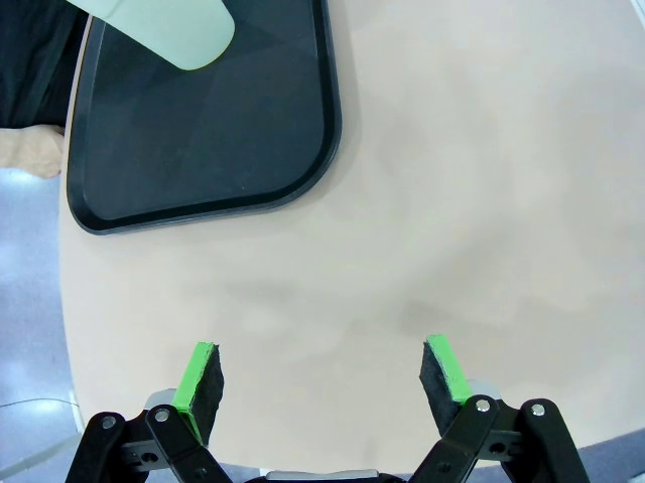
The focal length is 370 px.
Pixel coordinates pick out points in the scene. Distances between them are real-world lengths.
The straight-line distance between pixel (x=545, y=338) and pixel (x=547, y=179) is 11 centimetres.
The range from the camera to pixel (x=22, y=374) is 150 centimetres.
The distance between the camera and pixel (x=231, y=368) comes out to 26 centimetres.
